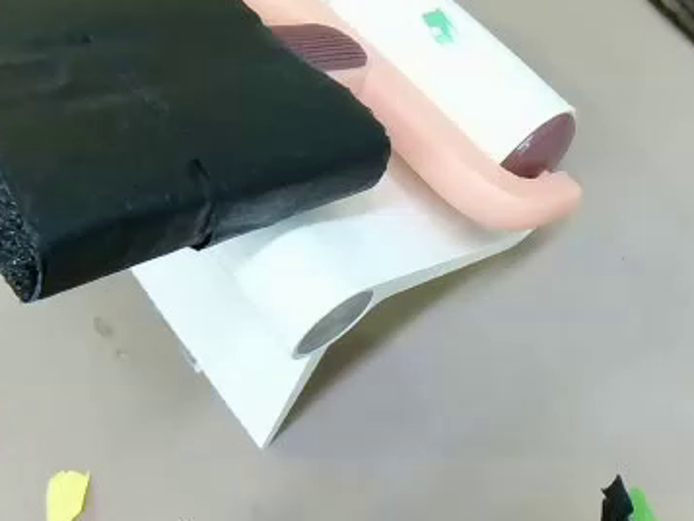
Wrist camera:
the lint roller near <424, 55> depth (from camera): 0.188 metres
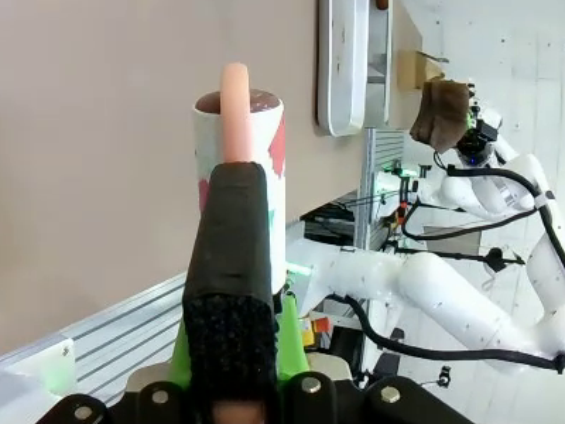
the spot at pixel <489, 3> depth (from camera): 3.654 metres
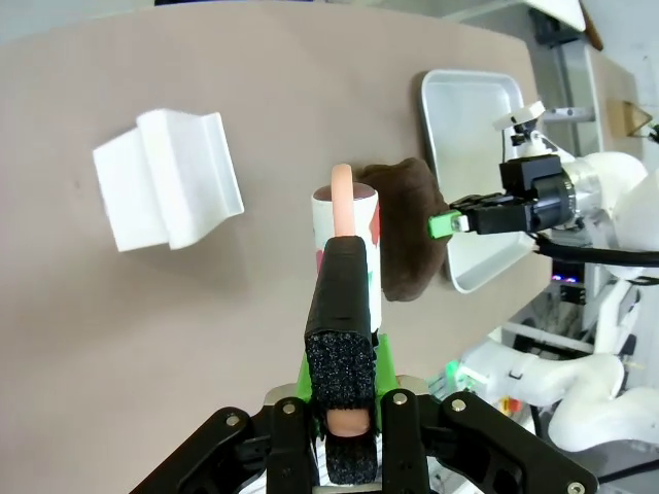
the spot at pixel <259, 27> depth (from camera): 0.365 metres
